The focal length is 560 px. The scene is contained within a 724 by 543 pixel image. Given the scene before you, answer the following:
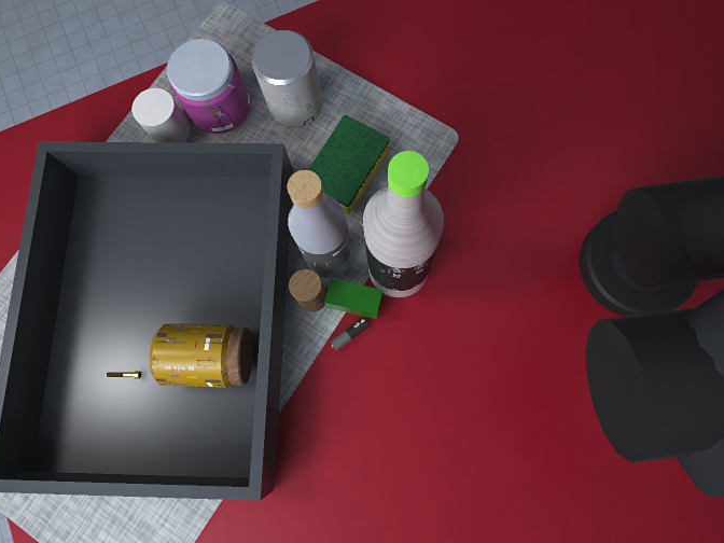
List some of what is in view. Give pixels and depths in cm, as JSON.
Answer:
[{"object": "jar", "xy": [202, 354], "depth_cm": 61.5}, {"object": "cylinder", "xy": [161, 116], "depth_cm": 70.0}, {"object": "can", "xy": [288, 78], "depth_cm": 65.1}]

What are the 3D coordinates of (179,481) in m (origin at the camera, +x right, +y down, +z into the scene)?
(-0.199, 0.229, 0.613)

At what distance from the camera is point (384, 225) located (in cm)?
49.1

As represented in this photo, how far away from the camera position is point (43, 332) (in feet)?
2.23

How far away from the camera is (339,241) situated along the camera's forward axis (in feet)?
1.93

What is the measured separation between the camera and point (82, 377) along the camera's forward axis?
68.6cm

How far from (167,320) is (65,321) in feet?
0.42

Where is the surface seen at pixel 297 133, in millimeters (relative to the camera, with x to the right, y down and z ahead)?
(-86, -187, 755)

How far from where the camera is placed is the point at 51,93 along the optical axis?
1.65 metres

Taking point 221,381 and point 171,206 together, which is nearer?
point 221,381

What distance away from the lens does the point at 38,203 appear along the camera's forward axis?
2.183ft

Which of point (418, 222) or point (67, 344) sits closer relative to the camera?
point (418, 222)

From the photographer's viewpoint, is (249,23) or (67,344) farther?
(249,23)

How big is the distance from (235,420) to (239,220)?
0.25 m

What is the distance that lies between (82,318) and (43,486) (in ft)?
0.67

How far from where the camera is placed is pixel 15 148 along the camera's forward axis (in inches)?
30.27

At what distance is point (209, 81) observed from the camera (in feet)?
2.20

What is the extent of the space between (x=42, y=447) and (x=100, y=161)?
353 mm
